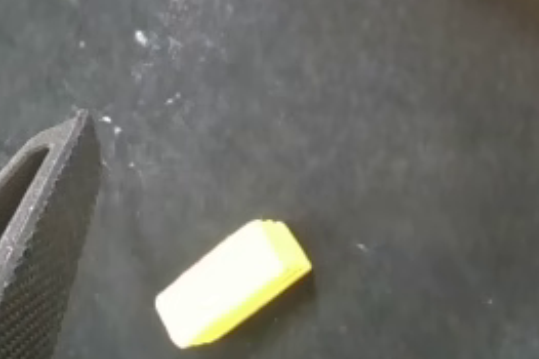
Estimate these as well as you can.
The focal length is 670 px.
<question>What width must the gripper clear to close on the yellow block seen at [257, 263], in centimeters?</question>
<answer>3.2 cm</answer>
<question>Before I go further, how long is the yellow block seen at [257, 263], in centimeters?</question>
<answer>7.1 cm</answer>
